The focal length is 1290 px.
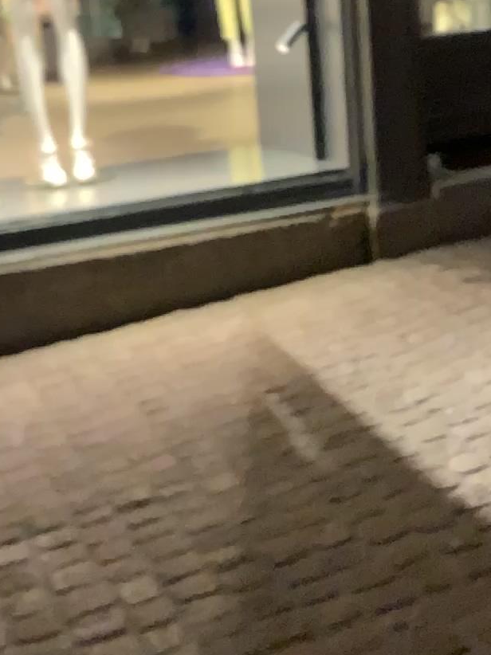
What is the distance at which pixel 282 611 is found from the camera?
2634 millimetres

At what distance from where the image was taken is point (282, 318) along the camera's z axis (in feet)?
14.3

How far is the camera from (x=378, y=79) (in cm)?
472

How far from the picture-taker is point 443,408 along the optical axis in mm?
3466

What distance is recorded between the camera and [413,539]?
2.82 m

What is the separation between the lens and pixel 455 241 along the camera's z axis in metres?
4.95

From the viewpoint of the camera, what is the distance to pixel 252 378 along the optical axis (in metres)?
3.89
